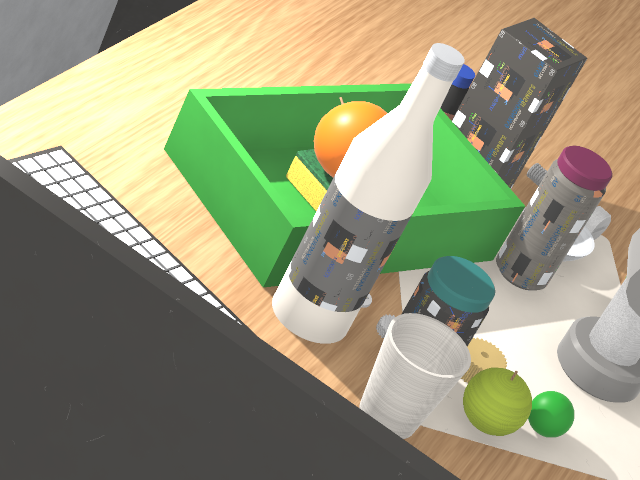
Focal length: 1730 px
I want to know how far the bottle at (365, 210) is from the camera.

It's 1.48 metres away.

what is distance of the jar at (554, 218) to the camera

About 1.71 metres.

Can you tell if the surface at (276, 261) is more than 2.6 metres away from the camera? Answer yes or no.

No.

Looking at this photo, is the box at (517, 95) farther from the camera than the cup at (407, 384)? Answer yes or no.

Yes.

